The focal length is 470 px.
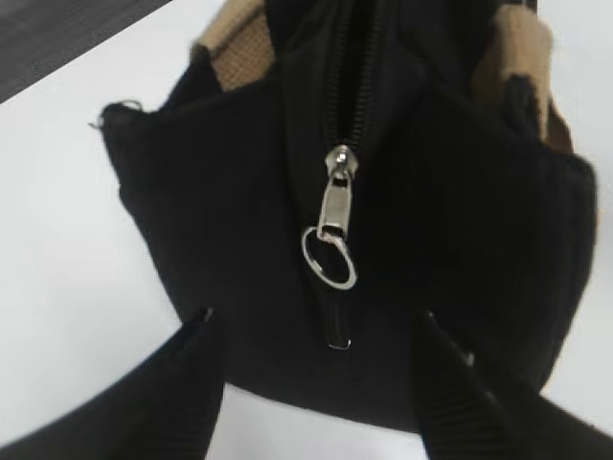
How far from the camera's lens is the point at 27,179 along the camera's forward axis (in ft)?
1.041

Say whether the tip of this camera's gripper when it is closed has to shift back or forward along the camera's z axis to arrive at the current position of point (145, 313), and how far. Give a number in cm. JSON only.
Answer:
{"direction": "forward", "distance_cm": 13.7}

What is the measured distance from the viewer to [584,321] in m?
0.221

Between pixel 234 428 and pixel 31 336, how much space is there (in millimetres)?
127

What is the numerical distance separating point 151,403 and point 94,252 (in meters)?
0.228

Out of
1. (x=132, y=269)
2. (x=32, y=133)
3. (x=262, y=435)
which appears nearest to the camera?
(x=262, y=435)

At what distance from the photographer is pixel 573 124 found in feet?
0.893

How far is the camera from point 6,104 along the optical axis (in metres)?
0.358

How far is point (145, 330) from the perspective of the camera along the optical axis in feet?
0.828

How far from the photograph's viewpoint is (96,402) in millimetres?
75

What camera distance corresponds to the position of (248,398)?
0.227 metres

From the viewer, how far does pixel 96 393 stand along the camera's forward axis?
240 millimetres

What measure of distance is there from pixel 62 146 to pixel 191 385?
0.948 ft

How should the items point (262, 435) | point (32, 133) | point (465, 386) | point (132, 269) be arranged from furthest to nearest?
point (32, 133), point (132, 269), point (262, 435), point (465, 386)

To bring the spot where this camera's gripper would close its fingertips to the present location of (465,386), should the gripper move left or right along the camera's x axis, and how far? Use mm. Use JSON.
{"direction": "right", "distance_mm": 25}

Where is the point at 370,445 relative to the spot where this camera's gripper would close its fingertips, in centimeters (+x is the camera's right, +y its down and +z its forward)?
(2.5, 6.9, 9.0)

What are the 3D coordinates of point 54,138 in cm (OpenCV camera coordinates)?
(-17.9, -5.5, 33.3)

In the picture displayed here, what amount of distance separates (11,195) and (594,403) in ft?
1.149

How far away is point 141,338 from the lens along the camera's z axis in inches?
9.85

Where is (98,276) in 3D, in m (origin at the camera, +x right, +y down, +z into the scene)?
(-0.121, 0.035, 0.272)

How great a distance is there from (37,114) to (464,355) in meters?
0.357

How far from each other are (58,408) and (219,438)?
0.086 metres

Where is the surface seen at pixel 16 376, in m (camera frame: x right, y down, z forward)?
(-0.154, 0.084, 0.250)

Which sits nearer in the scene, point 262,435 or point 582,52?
point 262,435

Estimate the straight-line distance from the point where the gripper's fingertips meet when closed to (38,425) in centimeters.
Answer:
19.3

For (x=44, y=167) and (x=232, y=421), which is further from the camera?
(x=44, y=167)

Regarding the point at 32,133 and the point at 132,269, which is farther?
the point at 32,133
